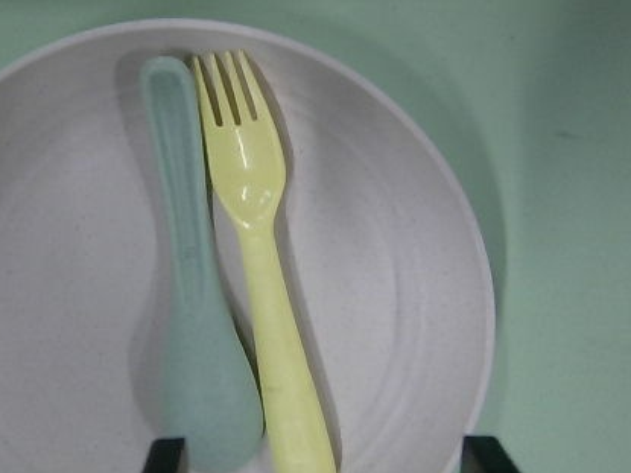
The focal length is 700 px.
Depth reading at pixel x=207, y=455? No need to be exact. 259 mm
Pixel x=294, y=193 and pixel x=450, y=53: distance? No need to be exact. 71 mm
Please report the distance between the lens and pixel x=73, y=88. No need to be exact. 220 mm
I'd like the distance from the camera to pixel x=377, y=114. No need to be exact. 226 mm
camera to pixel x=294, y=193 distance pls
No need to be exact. 243 mm
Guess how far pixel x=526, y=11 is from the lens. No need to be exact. 238 mm
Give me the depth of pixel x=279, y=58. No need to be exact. 219 mm
